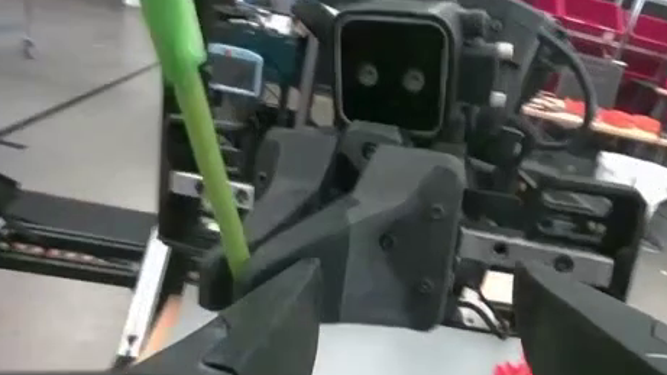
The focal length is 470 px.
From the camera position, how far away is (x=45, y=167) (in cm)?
250.2

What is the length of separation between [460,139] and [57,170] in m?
2.730

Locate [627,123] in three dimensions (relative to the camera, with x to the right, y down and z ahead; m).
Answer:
(1.971, -0.429, 2.975)

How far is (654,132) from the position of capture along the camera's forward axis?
9.761 feet

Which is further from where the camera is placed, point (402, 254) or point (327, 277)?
point (402, 254)

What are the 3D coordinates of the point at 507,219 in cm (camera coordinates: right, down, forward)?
(6.1, 1.1, 16.0)

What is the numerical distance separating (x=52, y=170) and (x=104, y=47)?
2.698 m

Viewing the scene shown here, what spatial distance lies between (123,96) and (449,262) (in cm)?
393.9

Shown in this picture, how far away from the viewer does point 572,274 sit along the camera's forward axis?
0.460 feet

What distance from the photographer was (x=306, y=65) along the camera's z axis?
2.575m

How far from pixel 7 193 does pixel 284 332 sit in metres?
0.632

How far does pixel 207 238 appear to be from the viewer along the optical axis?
0.695 ft

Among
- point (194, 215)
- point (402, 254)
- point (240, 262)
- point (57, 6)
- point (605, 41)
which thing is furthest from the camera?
point (57, 6)

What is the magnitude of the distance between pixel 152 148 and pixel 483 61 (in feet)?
9.909

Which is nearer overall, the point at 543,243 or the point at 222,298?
the point at 222,298

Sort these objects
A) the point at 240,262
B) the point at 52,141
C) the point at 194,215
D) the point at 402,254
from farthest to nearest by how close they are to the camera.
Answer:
1. the point at 52,141
2. the point at 194,215
3. the point at 402,254
4. the point at 240,262

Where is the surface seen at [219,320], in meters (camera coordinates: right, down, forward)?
(-0.018, 0.021, 0.074)

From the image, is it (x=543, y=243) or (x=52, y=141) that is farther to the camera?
(x=52, y=141)

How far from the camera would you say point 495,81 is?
166 mm

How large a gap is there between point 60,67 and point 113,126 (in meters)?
1.292

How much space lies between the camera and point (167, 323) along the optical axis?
22.08 inches

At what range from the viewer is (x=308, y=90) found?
106.46 inches

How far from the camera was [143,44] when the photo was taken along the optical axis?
5158 mm
